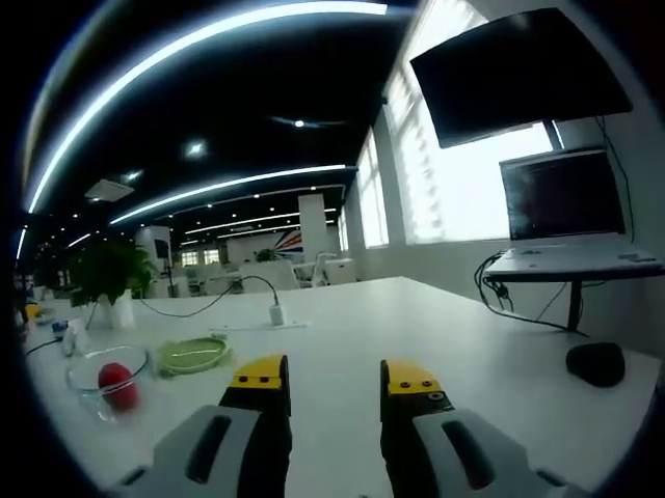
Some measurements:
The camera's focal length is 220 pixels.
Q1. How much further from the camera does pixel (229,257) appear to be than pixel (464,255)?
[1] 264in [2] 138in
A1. [2]

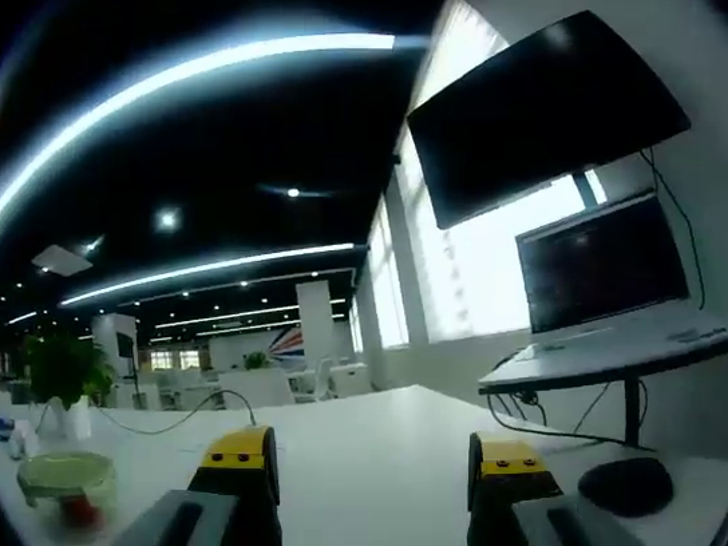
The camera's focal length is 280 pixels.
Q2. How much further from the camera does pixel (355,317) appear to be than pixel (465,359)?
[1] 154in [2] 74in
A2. [1]

